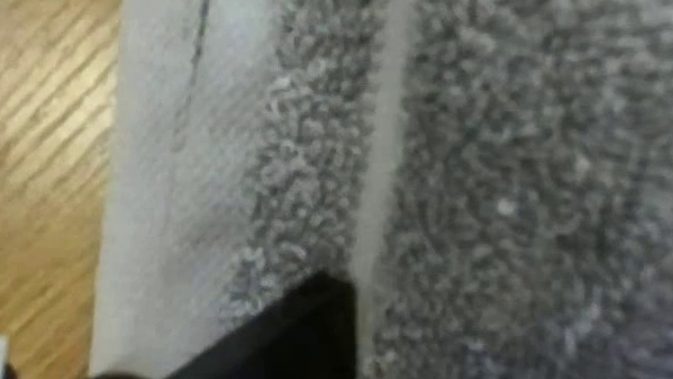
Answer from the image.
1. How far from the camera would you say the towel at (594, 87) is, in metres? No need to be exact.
Roughly 0.12 metres from the viewpoint.
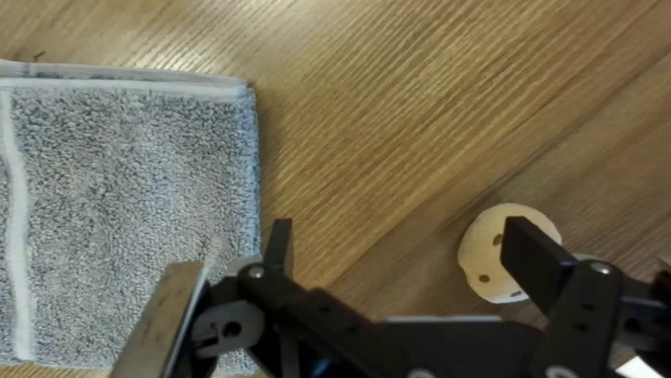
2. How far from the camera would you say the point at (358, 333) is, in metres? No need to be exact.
Roughly 0.08 metres from the viewpoint.
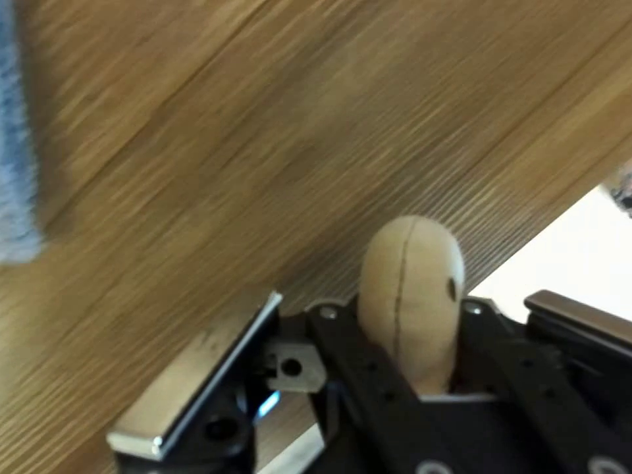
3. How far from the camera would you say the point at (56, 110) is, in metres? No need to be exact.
Roughly 0.14 metres from the viewpoint.
